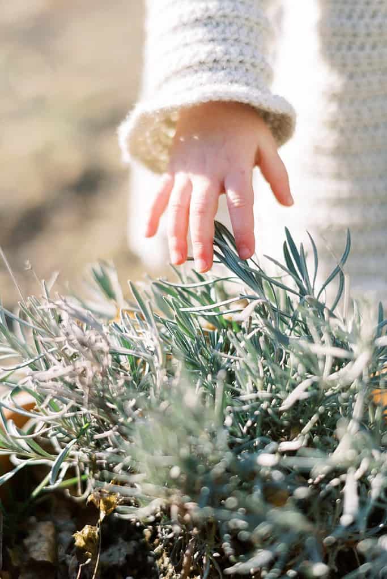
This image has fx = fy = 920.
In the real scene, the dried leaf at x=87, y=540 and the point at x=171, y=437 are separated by 0.12 m, point to point.
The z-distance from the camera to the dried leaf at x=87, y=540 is 0.52 m.
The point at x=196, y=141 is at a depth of 0.75 m.
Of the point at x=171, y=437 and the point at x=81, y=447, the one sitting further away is the point at x=81, y=447.
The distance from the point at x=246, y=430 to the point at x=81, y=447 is 0.09 m.
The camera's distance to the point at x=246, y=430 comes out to 0.50 m.
